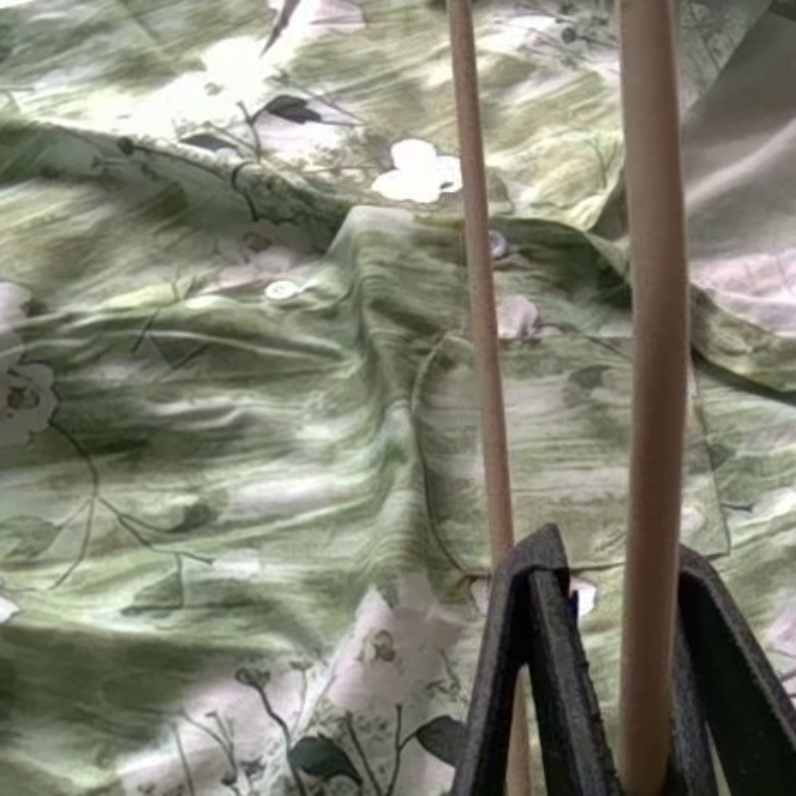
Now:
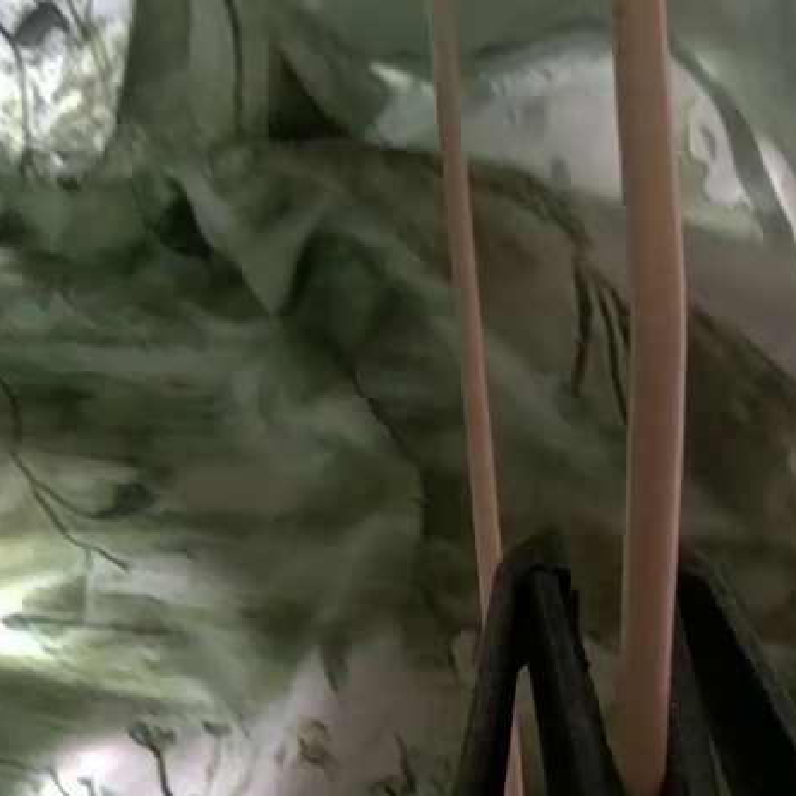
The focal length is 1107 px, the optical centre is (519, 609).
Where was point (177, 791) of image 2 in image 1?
[280, 712]
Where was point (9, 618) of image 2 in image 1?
[126, 609]
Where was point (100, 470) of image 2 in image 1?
[169, 499]
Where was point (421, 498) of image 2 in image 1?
[426, 483]
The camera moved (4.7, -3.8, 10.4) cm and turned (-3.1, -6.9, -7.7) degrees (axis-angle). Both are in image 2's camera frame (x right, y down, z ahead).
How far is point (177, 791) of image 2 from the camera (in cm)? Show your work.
Same point in image 1: (280, 712)
Lens distortion: small
With the camera's turn undone = (280, 712) rotated by (3.1, 6.9, 7.7) degrees = (409, 627)
Parallax in x = 409 - 177 = 232 px
Pixels from centre = 409 - 519 = -110 px
Depth = (focal length · move right - pixels from centre · move ahead) / parallax = (1107 · 4.7 - (-110) · 10.4) / 232 = (5202.9 - (-1144)) / 232 = 6346.9 / 232 = 27.4 cm
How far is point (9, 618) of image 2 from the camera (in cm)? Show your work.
Same point in image 1: (126, 609)
Lens distortion: small
With the camera's turn undone = (126, 609) rotated by (3.1, 6.9, 7.7) degrees = (277, 508)
Parallax in x = 277 - 9 = 268 px
Pixels from centre = 277 - 519 = -242 px
Depth = (focal length · move right - pixels from centre · move ahead) / parallax = (1107 · 4.7 - (-242) · 10.4) / 268 = (5202.9 - (-2516.8)) / 268 = 7719.7 / 268 = 28.8 cm
